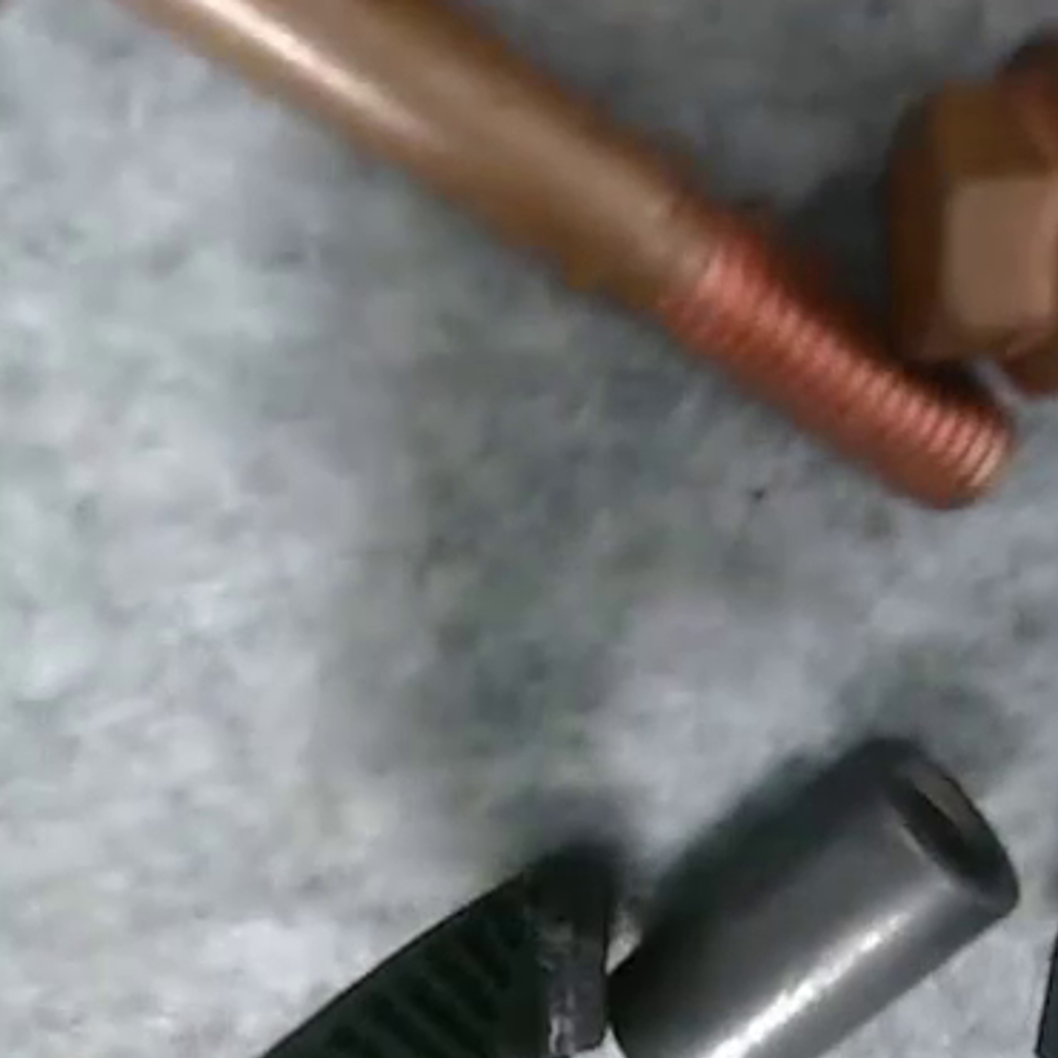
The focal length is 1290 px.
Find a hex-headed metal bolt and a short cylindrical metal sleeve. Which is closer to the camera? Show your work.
Hex-headed metal bolt: pixel (521, 178), depth ≈ 7.6 cm
Short cylindrical metal sleeve: pixel (807, 927), depth ≈ 10.5 cm
Comparison: 7.6 < 10.5
Closer: hex-headed metal bolt
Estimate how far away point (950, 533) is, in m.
0.102
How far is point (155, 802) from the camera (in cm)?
11.0
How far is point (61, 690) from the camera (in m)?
0.104
